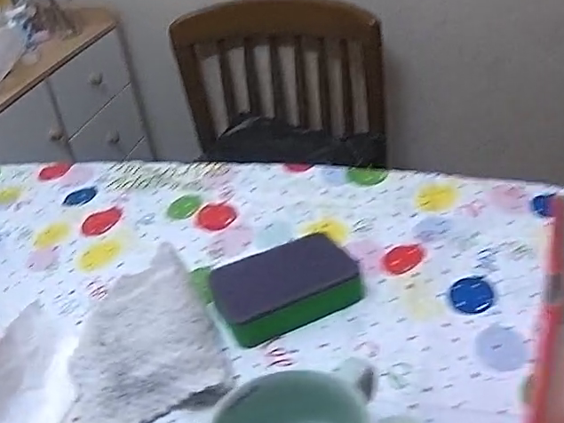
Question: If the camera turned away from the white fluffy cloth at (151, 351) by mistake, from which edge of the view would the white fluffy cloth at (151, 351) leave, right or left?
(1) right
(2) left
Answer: (2)

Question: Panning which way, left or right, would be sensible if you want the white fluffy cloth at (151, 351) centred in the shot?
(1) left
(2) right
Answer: (1)

